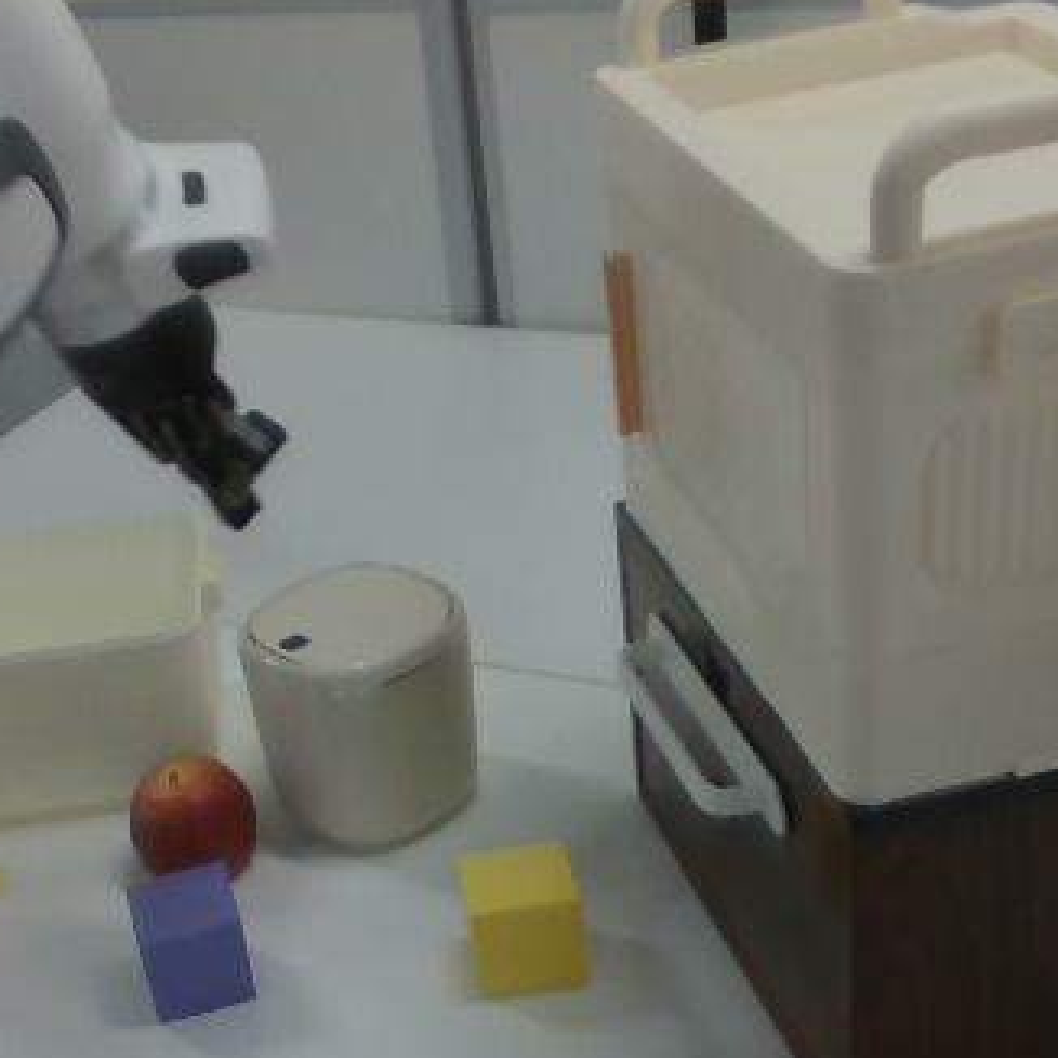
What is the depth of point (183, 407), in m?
0.960
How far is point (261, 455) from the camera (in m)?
0.964
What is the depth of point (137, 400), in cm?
93.5
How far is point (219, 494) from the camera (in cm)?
103.5
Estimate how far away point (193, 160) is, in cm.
89.0
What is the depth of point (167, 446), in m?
1.006
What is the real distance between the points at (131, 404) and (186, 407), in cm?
3.1
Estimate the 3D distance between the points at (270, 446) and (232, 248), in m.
0.119
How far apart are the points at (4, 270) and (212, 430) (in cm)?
19.2
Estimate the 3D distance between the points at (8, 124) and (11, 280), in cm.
6.1
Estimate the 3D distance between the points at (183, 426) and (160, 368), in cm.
5.4
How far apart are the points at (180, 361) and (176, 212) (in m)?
0.079
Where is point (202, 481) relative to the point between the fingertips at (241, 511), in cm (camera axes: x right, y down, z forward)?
-1.8, -1.1, -3.0
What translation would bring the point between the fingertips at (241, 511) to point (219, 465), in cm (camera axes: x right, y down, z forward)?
-0.8, -1.7, -4.8
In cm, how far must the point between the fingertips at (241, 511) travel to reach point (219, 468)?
5.3
